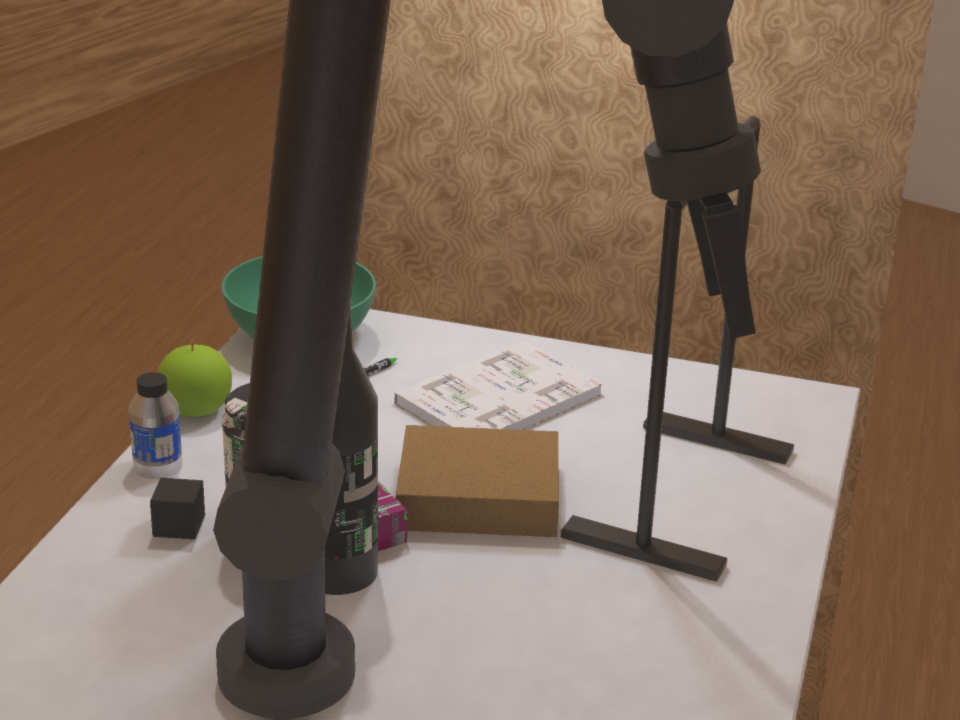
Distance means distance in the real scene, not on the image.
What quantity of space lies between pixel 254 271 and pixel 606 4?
97.3 centimetres

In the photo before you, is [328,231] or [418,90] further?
[418,90]

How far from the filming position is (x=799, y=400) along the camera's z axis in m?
1.90

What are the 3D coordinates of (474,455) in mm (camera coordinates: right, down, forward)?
(-6, 96, 1694)

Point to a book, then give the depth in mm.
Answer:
(500, 391), 1865 mm

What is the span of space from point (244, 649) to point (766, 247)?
3.131 feet

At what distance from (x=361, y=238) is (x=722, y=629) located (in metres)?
0.92

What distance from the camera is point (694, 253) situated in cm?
212.7

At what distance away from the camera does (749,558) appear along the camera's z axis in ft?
5.32

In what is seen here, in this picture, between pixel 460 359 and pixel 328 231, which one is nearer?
pixel 328 231

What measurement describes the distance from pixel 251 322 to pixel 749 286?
641 mm

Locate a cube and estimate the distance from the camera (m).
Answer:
[177, 508], 1.606 m

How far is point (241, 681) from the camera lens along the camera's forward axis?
138.8 cm

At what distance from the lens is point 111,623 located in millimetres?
1504

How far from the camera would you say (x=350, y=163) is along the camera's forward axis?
3.905 ft

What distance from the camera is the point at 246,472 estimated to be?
4.344 ft

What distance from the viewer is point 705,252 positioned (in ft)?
4.20

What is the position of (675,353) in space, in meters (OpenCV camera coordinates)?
(0.255, -0.008, 2.199)

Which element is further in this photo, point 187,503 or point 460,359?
point 460,359
